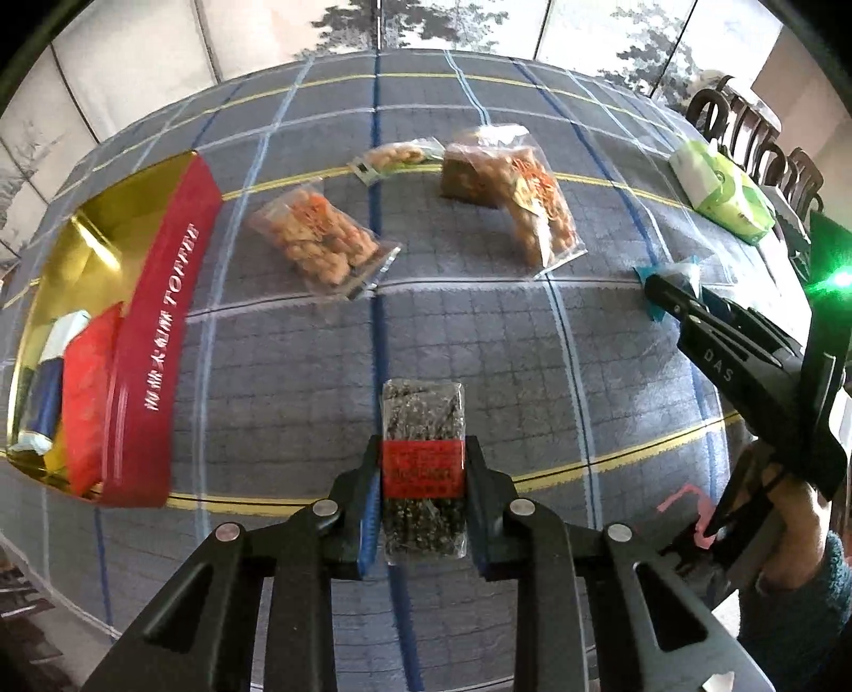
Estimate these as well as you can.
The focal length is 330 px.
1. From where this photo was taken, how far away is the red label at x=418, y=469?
About 3.9in
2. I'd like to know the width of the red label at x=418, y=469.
About 1.0in
